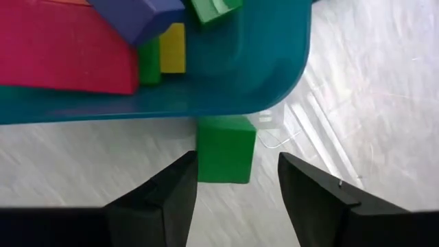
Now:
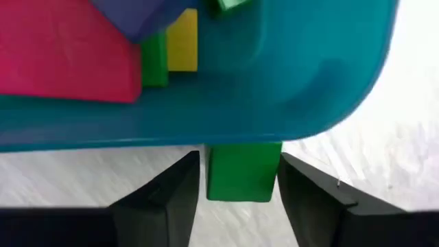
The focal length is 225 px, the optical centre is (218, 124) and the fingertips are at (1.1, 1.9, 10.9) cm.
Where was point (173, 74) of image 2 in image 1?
[165, 76]
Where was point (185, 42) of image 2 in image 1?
[175, 50]
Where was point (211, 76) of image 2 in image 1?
[197, 77]
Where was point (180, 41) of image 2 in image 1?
[170, 49]
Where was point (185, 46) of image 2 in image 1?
[175, 53]
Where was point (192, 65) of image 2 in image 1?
[181, 68]
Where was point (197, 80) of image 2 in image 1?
[184, 80]
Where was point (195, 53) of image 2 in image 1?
[184, 58]
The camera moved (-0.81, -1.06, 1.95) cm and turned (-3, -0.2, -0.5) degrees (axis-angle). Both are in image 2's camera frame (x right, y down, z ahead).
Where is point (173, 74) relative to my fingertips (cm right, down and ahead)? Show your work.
Match in image 1: (165, 76)
Lens distortion: small
Corrected for the turn = (165, 76) rotated by (3, 0.2, 0.5) degrees = (166, 63)
Parallax in y = 63 - 74 = -11 px
Pixels from centre = 63 - 124 = -61 px
Depth = (focal length · move down - pixels from centre · move ahead) / parallax = (225 · (-1.06) - (-61) · 1.95) / (-11) = (-238.5 - (-118.95)) / (-11) = -119.55 / (-11) = 10.9 cm
Right of the camera = (x - centre x) · depth / focal length = (173 - 218) · 10.9 / 225 = -2.2 cm
Down from the camera = (y - centre y) · depth / focal length = (74 - 124) · 10.9 / 225 = -2.4 cm
From the fingertips = (right, down, depth) - fingertips = (-2.2, -2.4, 10.9) - (1.1, 1.9, 10.9) = (-3.3, -4.3, 0.0) cm
Would closing now pinch that exact spot? no
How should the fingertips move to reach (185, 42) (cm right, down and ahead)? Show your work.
Match in image 1: (175, 50)
Lens distortion: small, but the shift is too small to rely on once the turn is undone
Depth ≈ 9.0 cm
Right of the camera = (x - centre x) · depth / focal length = (185 - 218) · 9.0 / 225 = -1.3 cm
Down from the camera = (y - centre y) · depth / focal length = (42 - 124) · 9.0 / 225 = -3.3 cm
From the fingertips = (right, down, depth) - fingertips = (-1.3, -3.3, 9.0) - (1.1, 1.9, 10.9) = (-2.4, -5.2, -1.9) cm
Would closing now pinch that exact spot? no
